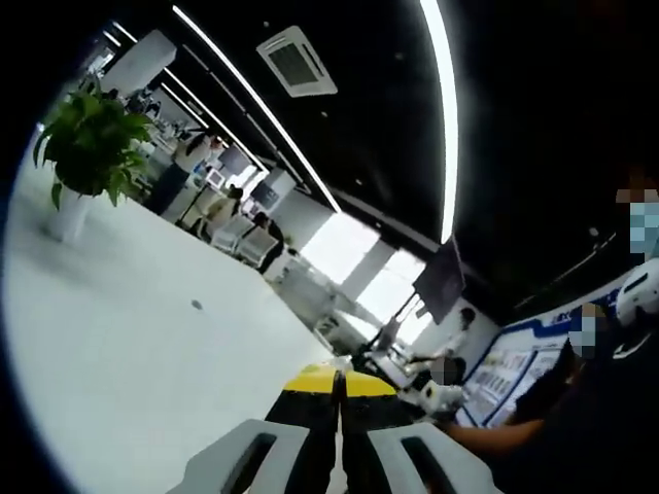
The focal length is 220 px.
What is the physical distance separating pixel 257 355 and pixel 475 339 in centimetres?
456.5

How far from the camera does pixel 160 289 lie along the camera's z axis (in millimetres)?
419

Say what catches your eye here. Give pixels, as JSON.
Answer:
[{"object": "plant", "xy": [90, 145]}]

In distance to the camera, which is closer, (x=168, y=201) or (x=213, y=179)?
(x=168, y=201)

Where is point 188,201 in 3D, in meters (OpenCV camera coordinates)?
(-2.146, -0.965, 2.426)

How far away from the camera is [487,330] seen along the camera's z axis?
370.0 centimetres

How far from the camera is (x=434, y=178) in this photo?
2.674m

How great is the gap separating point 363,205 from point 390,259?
1.502 m

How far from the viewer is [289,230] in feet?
21.071

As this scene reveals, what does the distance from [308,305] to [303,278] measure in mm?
228

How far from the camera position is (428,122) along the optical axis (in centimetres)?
185.9

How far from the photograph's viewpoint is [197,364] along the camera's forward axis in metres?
0.342

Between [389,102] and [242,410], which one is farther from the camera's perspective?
[389,102]

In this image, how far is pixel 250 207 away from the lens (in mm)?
3534

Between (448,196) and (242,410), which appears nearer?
(242,410)

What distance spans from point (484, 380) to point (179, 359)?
12.411 ft

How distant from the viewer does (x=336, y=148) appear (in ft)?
11.587

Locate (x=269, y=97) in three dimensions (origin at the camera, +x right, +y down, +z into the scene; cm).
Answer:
(-130.1, -313.1, 288.2)
